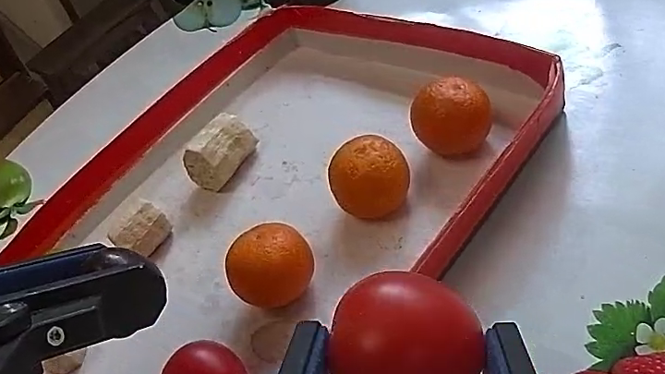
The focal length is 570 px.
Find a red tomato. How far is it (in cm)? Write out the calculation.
Position in the image: (405, 345)
Edge pixels: (329, 342), (483, 342)
Apparent span = 483 − 329 = 154 px
Actual span ≈ 3.2 cm
Depth = focal length × actual span ÷ apparent span = 570 × 3.2 ÷ 154 = 11.8 cm
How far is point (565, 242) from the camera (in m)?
0.217
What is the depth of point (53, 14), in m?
1.727
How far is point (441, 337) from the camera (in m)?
0.111
